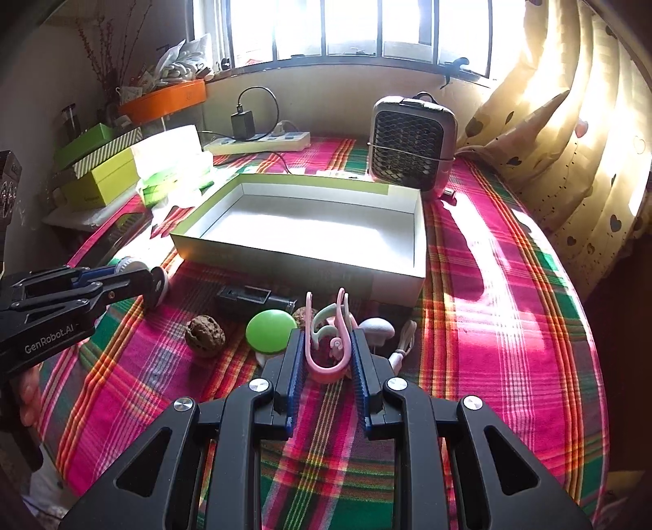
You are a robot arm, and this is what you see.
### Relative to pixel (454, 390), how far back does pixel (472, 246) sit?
10.7 centimeters

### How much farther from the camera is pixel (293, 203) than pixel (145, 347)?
14.2 centimeters

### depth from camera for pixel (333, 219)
28.5 centimeters

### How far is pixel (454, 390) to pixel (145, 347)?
24.9 centimeters

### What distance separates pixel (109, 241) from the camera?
27.0 centimeters

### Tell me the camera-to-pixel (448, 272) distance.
22.3 centimeters

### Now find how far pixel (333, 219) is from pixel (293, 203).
6.4 centimeters

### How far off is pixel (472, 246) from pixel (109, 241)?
49.3 centimeters

